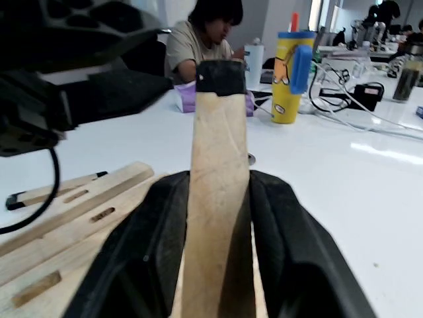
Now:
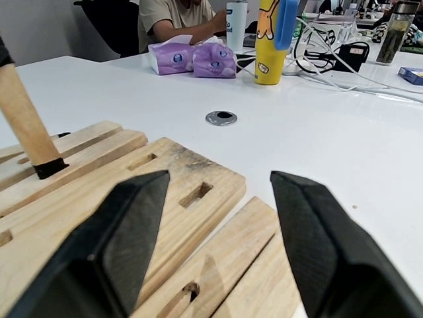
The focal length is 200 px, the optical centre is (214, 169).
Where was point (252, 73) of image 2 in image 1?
[268, 112]
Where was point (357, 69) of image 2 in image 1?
[372, 109]
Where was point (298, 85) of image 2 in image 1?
[313, 123]
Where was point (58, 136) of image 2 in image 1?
[97, 175]
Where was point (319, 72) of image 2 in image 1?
[334, 112]
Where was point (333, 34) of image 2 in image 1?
[347, 72]
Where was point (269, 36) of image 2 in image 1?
[285, 82]
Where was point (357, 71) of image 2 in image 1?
[372, 110]
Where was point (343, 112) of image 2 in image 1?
[359, 155]
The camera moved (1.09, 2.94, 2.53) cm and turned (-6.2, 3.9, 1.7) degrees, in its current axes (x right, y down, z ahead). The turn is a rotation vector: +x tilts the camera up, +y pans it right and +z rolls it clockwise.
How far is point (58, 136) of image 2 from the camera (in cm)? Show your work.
Match in image 1: (97, 175)
Lens distortion: small
With the camera's turn undone = (97, 175) rotated by (6.2, -3.9, -1.7) degrees = (78, 157)
Shift in y = 157 − 136 = 21 px
Pixels from centre = 157 − 169 = -12 px
Depth = (focal length × move down − pixels from centre × move ahead) ÷ shift = (200 × 2.94 − (-12) × 2.53) ÷ 21 = (588 − (-30.36)) ÷ 21 = 618.36 ÷ 21 = 29.4 cm
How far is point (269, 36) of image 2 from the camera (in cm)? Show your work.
Match in image 1: (285, 82)
Lens distortion: small
With the camera's turn undone = (285, 82) rotated by (6.2, -3.9, -1.7) degrees = (270, 55)
Shift in y = 55 − 36 = 19 px
Pixels from centre = 55 − 169 = -114 px
Depth = (focal length × move down − pixels from centre × move ahead) ÷ shift = (200 × 2.94 − (-114) × 2.53) ÷ 19 = (588 − (-288.42)) ÷ 19 = 876.42 ÷ 19 = 46.1 cm
